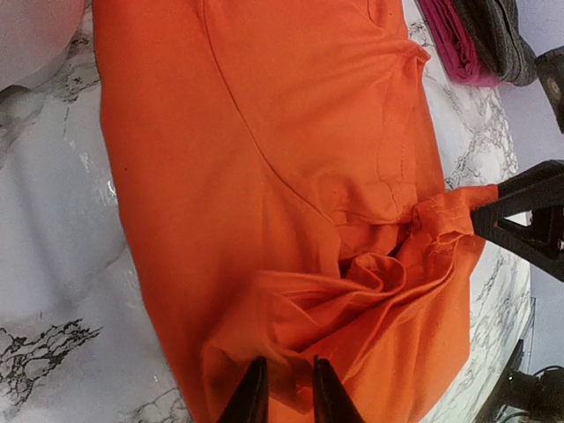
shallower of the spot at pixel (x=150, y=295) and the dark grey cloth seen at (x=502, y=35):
the spot at pixel (x=150, y=295)
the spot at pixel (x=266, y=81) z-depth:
139 millimetres
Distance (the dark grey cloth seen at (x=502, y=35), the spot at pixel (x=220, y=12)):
254 millimetres
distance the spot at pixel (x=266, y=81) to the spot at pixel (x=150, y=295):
115 millimetres
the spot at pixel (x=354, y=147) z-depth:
163 millimetres
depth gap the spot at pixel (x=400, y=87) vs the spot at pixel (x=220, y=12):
68 millimetres
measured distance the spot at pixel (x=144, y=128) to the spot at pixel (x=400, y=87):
171 millimetres
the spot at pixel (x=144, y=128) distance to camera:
111 millimetres
